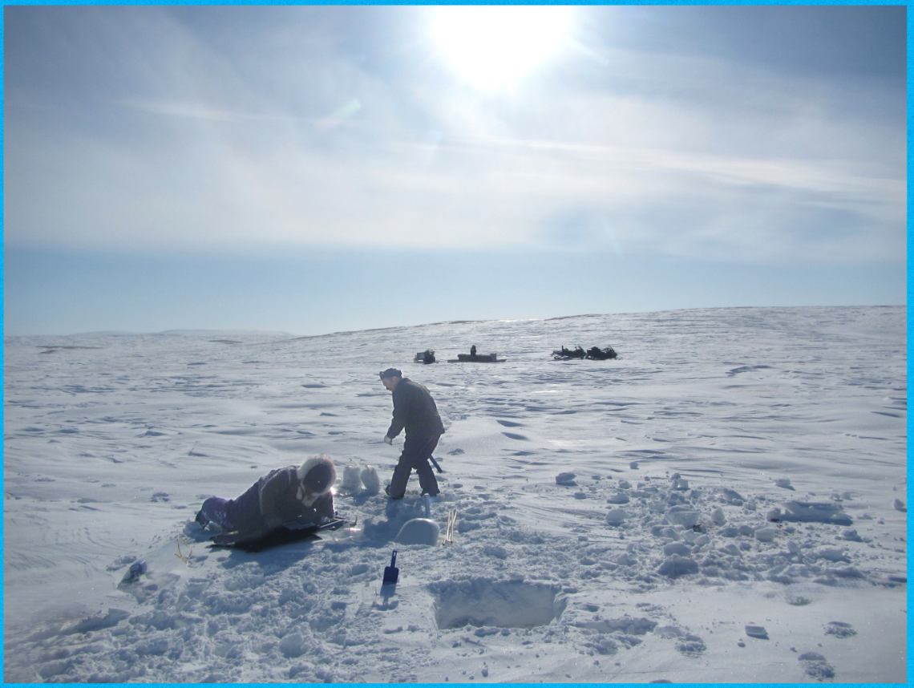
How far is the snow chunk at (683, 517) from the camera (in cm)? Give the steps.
Edges: (668, 509), (697, 521)
True size ≈ 28.1 cm
Size in the image = √((697 - 668)² + (521 - 509)²) = 31 px
Focal length ≈ 560 px
Distance = focal length × true size / size in the image = 560 × 28.1 / 31 = 507.6 cm
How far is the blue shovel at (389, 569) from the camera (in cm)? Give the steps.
Edges: (394, 549), (389, 585)
True size ≈ 26.3 cm
Size in the image = √((394 - 389)² + (585 - 549)²) = 36 px
Distance = focal length × true size / size in the image = 560 × 26.3 / 36 = 409.1 cm
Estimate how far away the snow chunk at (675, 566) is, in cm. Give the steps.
Edges: (657, 571), (697, 562)
True size ≈ 30.5 cm
Size in the image = √((697 - 657)² + (571 - 562)²) = 41 px
Distance = focal length × true size / size in the image = 560 × 30.5 / 41 = 416.6 cm
